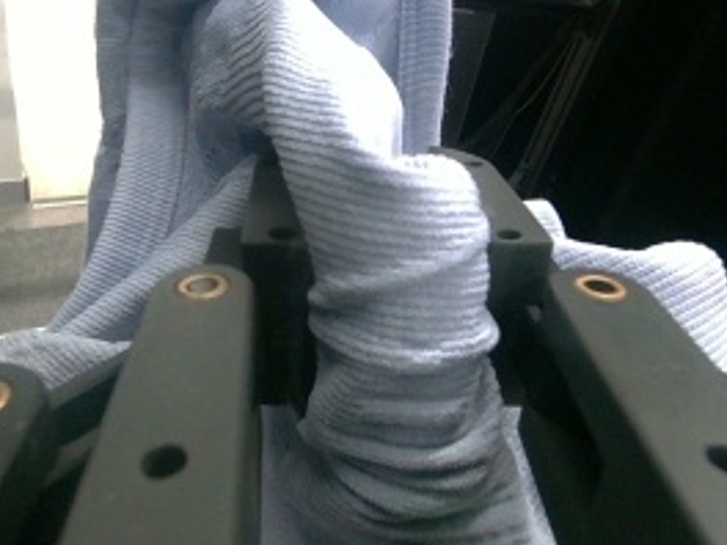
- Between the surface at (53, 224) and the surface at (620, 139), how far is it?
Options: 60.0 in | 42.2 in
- 60.0 in
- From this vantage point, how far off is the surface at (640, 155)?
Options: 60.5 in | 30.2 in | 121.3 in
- 60.5 in
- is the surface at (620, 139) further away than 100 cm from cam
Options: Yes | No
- Yes
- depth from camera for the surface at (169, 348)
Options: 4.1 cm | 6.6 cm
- 6.6 cm
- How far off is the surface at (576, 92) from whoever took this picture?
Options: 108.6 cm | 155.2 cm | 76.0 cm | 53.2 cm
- 155.2 cm
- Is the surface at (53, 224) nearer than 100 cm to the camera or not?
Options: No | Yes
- No
